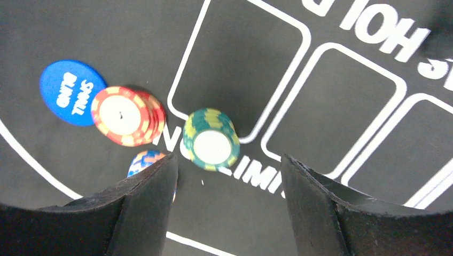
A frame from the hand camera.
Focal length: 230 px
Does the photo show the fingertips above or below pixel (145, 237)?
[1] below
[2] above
2
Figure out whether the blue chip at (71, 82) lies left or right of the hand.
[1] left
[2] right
1
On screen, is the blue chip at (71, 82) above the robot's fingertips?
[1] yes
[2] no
1
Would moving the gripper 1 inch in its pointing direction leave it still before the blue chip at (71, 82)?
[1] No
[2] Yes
2
